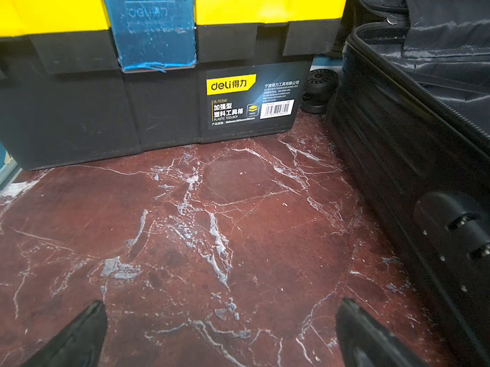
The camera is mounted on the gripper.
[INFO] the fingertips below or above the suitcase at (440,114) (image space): Below.
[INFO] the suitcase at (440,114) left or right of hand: Right.
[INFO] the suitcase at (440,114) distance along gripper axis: 4 in.
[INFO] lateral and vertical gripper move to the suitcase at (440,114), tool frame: 6 in right, 2 in up.
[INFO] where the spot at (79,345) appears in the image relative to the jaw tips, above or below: Below.
